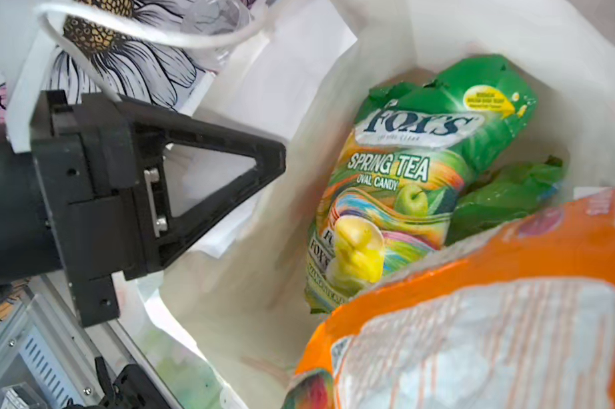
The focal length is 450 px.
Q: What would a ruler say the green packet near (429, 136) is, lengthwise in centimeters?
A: 15.1
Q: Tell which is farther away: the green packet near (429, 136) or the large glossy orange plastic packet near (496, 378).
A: green packet
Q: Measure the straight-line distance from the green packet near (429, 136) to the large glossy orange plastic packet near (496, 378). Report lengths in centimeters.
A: 15.3
